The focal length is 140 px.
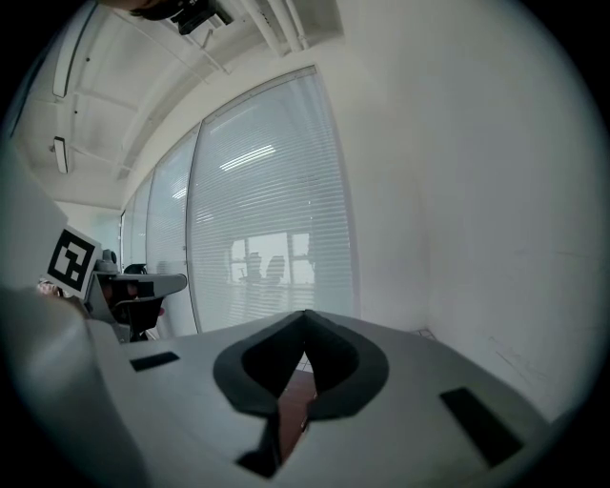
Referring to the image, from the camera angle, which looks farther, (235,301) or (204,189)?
(204,189)

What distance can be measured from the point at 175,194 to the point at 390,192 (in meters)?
1.479

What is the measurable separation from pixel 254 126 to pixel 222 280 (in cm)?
93.4

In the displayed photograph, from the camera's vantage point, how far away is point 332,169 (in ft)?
1.851

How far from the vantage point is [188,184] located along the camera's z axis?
33.93 inches

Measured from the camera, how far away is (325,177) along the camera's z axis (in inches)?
22.63

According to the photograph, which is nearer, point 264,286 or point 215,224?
point 264,286

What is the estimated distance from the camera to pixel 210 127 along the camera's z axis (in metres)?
0.849

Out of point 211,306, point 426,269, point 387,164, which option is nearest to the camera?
point 426,269

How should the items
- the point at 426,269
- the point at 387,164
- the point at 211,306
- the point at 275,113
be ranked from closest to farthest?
1. the point at 426,269
2. the point at 387,164
3. the point at 275,113
4. the point at 211,306

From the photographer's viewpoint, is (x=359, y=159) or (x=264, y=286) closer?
(x=359, y=159)

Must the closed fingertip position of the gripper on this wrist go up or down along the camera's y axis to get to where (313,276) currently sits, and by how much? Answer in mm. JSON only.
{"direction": "down", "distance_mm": 91}

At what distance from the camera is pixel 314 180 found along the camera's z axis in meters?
0.590

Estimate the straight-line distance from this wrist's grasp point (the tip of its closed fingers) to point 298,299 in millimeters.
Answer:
538

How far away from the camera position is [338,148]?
550 mm

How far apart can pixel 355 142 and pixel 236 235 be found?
0.721 meters

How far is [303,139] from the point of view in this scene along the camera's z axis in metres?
0.605

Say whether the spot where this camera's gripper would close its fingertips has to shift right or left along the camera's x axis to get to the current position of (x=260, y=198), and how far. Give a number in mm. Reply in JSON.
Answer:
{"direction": "left", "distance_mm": 211}

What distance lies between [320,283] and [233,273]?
466 millimetres

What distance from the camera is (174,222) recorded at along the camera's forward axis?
90.4cm

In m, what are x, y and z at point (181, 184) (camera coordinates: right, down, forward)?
(-0.996, -0.470, 0.901)

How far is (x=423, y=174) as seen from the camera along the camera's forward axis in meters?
0.429

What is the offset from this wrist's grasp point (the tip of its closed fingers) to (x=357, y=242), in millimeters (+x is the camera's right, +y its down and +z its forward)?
(202, -53, 410)

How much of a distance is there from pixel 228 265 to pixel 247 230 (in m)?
0.232

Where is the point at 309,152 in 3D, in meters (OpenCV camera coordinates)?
(0.018, -0.410, 0.595)

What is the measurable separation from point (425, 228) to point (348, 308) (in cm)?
42.8

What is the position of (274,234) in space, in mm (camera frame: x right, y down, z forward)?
(-143, -35, 646)
